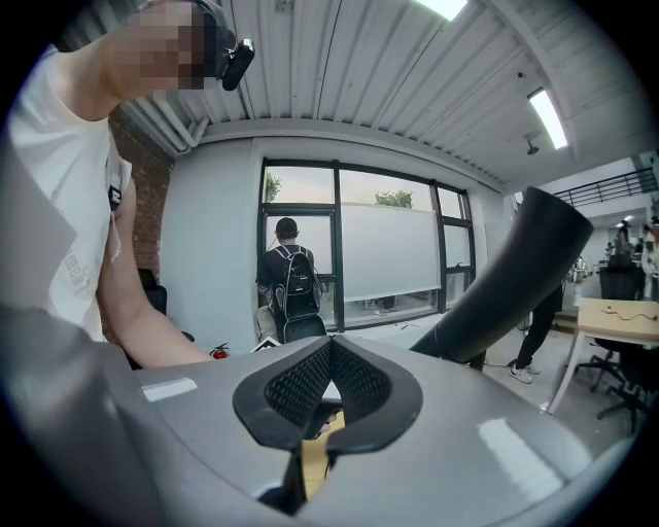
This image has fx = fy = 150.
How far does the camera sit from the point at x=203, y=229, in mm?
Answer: 1400 millimeters.
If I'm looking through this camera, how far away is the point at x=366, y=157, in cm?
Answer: Approximately 183.4 centimeters.
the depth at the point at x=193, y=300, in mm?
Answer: It's about 1363 millimeters away.
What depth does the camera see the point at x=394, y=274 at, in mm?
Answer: I'd estimate 2045 millimeters.
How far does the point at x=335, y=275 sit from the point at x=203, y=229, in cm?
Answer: Somewhere around 158.4 centimeters.
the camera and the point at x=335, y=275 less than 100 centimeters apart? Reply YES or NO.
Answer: NO.
